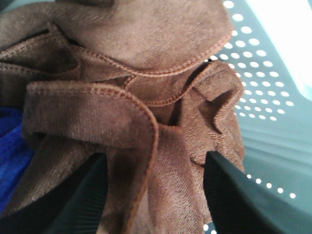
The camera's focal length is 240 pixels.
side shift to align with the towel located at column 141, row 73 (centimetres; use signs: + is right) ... -0.7
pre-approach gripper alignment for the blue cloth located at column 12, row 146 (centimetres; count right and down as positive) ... (-6.7, -1.4)
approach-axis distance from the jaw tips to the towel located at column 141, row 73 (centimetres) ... 4.1
